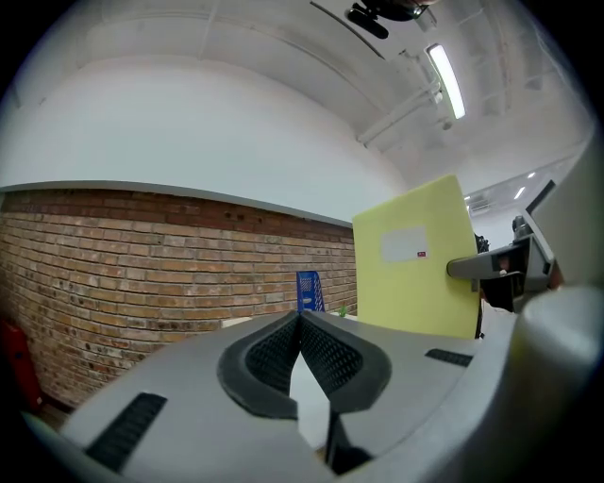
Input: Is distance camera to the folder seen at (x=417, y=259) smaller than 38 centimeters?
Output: yes
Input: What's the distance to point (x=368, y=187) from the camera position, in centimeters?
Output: The camera is 147.3 centimeters from point (x=368, y=187).
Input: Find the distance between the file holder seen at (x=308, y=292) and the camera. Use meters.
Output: Around 0.620 meters.
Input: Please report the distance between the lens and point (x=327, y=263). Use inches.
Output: Roughly 42.1 inches from the viewpoint.
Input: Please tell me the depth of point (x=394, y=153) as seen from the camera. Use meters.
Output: Close to 2.239 meters.
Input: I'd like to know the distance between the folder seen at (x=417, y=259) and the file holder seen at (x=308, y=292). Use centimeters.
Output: ~49.8 centimeters
